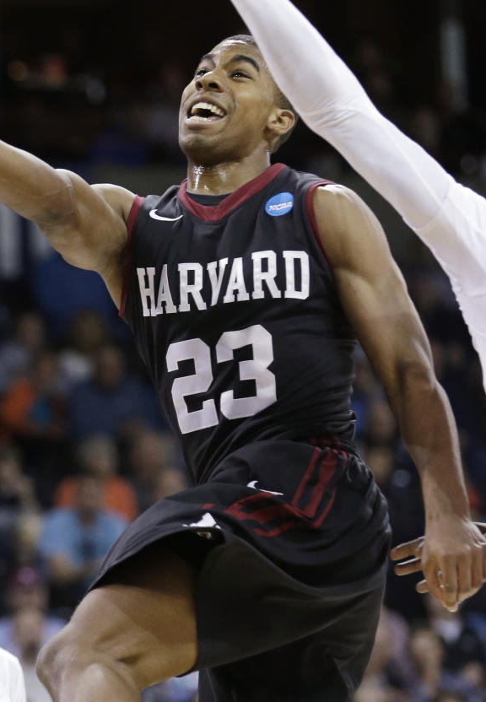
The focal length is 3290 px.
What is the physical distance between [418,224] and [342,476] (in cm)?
91

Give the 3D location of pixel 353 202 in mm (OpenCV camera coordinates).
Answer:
(290, -387, 8610)

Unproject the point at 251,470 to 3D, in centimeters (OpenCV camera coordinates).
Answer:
(2, 29, 801)

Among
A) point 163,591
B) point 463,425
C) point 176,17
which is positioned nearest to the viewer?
point 163,591

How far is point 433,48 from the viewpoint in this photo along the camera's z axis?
116 feet

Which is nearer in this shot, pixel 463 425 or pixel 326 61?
pixel 326 61

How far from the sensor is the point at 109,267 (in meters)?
9.03

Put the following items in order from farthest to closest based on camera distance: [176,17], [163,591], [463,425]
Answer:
1. [176,17]
2. [463,425]
3. [163,591]

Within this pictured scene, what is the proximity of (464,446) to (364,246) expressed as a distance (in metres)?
18.2

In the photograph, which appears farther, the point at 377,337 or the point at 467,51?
the point at 467,51

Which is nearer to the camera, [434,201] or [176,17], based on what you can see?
[434,201]

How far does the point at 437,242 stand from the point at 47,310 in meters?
19.4

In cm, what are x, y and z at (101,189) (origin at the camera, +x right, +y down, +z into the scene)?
(-39, -45, 909)

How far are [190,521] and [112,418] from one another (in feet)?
55.4

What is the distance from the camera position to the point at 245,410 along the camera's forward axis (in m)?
8.34

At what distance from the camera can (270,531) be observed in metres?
7.83

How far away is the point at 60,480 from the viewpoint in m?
23.3

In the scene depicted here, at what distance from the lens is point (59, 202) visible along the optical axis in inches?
340

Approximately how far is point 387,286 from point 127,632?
4.71ft

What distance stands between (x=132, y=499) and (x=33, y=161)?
14.0m

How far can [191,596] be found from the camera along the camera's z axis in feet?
25.1

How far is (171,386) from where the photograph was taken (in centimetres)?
861

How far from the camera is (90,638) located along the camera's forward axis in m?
7.28
